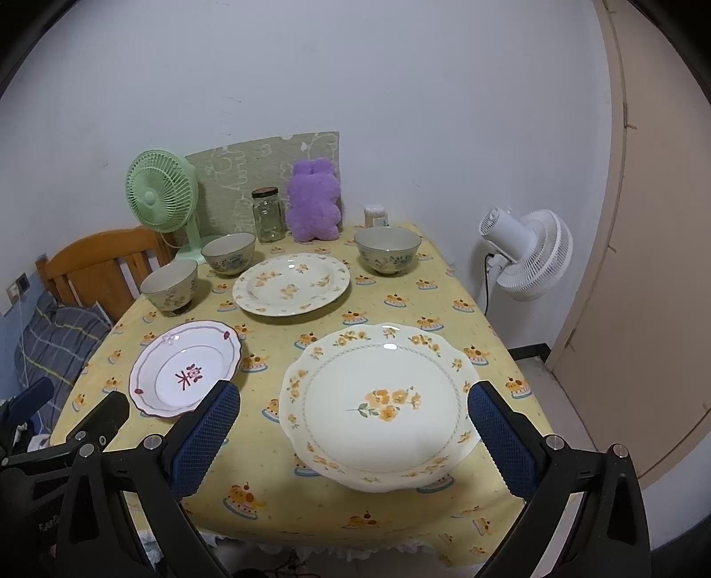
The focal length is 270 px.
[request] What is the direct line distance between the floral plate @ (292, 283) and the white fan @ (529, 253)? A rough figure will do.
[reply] 62 centimeters
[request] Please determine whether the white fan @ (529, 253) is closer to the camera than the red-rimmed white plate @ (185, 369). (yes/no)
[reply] no
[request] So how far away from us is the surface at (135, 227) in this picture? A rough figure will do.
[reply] 68 centimeters
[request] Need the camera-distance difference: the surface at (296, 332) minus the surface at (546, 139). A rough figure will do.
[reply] -23 centimeters
